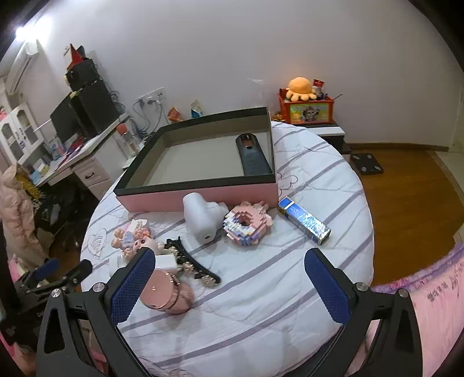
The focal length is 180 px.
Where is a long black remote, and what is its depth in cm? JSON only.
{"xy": [255, 164], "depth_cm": 29.5}
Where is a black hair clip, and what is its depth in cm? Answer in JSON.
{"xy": [190, 266], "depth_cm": 20.2}
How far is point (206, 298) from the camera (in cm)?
18.1
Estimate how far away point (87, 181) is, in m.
0.979
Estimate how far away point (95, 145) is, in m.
0.847
